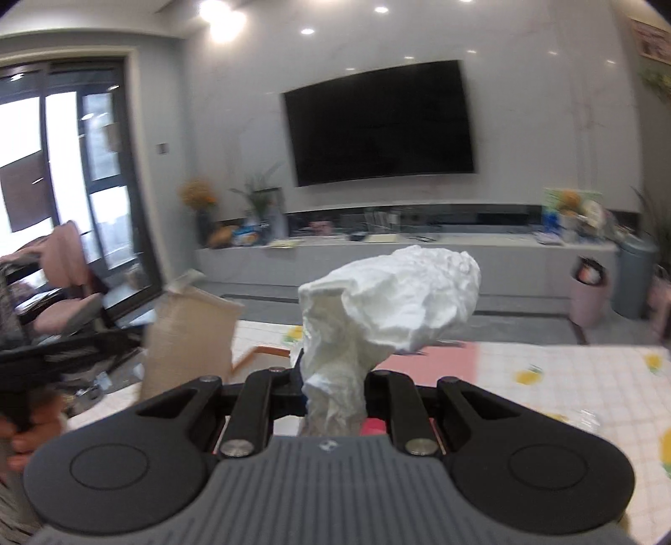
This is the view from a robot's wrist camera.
> Give the depth of the surface at (353, 235) relative to the camera. Measure in feet.
6.6 ft
> Is the surface at (543, 263) nearer than 2 ft to the camera or not? True or false?
False
> how much behind the surface at (383, 46) is the surface at (281, 174)
Measure in feet.
2.3 ft
> Please report the distance between the lens and the surface at (423, 163). Measure in feet.
5.5 ft
> Is it more than 10 ft from the camera to the surface at (293, 164)? True or false?
False
> What distance is the surface at (406, 24) from the camera at? Measure in feet.
4.6 ft
